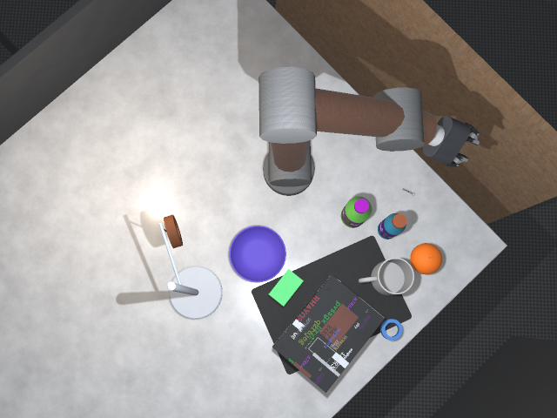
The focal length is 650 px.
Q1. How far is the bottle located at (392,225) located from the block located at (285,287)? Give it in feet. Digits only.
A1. 0.9

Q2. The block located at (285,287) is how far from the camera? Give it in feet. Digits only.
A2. 4.7

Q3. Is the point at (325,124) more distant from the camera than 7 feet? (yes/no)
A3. No.

